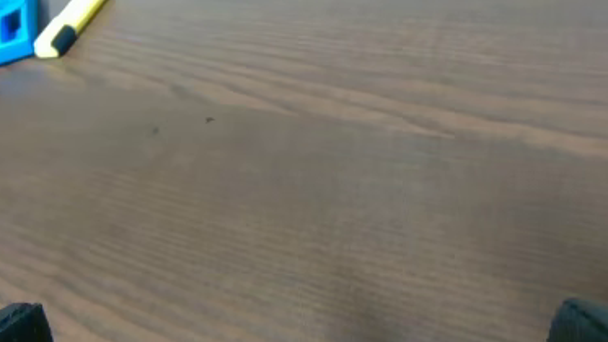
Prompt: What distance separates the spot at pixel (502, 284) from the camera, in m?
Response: I'd say 0.250 metres.

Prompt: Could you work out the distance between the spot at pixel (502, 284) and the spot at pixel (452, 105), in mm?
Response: I'd say 130 millimetres.

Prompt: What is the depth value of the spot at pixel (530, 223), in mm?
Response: The spot at pixel (530, 223) sits about 271 millimetres away.

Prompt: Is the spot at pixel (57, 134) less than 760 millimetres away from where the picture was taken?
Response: yes

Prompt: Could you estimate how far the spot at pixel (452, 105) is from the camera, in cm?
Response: I'd estimate 33.9 centimetres.

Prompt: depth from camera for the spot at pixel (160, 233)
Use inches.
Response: Approximately 11.8 inches.

